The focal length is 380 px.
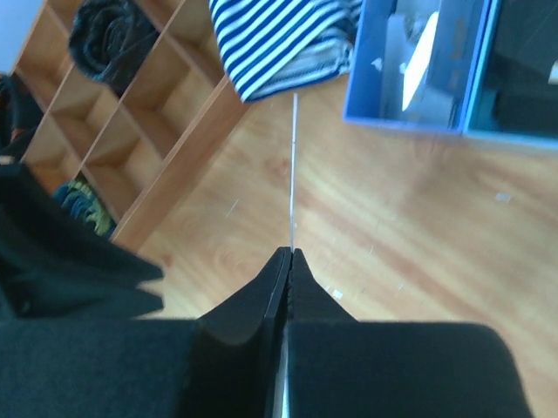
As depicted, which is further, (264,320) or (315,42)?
(315,42)

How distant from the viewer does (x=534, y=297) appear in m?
0.252

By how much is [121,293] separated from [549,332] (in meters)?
0.292

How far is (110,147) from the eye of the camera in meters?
0.412

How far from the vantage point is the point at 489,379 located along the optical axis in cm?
2.9

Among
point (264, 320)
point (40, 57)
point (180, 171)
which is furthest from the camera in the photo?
point (40, 57)

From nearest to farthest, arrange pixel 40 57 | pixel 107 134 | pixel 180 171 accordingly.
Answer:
pixel 180 171 → pixel 107 134 → pixel 40 57

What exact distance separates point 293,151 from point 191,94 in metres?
0.135

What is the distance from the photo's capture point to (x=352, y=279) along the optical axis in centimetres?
31.6

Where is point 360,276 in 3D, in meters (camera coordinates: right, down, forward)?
(0.069, 0.057, 0.313)

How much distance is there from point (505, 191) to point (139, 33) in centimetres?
33.9

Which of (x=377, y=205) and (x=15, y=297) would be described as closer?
(x=15, y=297)

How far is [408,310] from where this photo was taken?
11.60 inches

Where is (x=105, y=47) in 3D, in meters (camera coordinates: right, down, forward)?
(-0.174, -0.164, 0.388)

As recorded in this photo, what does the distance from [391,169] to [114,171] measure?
0.308 m

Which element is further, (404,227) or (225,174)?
(225,174)

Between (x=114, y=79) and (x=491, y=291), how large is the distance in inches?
14.64

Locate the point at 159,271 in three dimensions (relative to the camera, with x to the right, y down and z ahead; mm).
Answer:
(-90, 47, 289)

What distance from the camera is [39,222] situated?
0.243 meters

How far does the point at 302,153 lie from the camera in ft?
1.098

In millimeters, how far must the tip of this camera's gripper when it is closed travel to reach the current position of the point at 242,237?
224

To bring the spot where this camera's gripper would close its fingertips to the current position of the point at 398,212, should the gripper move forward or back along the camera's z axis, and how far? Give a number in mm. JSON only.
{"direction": "forward", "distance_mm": 146}

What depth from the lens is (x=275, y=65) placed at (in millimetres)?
289

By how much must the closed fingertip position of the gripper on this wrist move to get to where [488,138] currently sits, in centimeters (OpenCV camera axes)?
(11.4, -5.9, 5.3)

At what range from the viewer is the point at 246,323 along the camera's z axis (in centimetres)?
7.6

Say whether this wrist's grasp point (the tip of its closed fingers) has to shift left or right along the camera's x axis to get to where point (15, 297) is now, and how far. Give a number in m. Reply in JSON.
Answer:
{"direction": "left", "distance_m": 0.148}

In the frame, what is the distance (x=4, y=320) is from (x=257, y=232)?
0.655 ft
